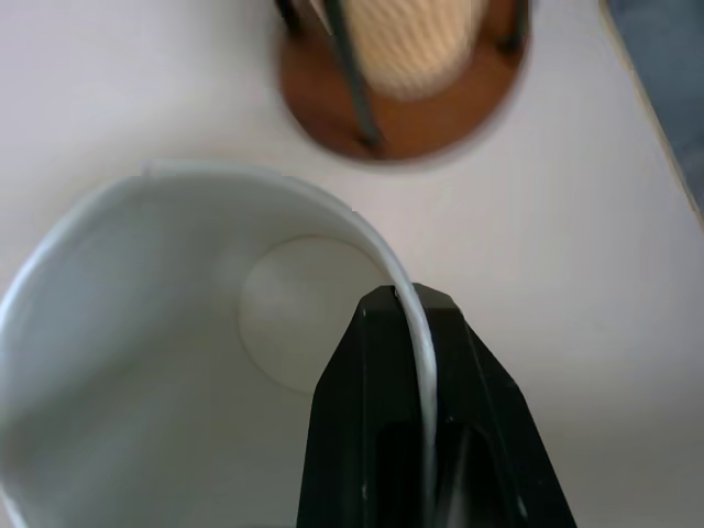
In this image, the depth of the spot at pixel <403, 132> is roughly 18.2 centimetres.
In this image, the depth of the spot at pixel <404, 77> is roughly 17.4 centimetres.
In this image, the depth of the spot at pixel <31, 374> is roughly 7.3 centimetres.
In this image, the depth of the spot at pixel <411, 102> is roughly 18.1 centimetres.
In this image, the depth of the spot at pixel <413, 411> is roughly 5.9 centimetres.
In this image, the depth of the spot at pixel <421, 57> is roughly 16.6 centimetres.
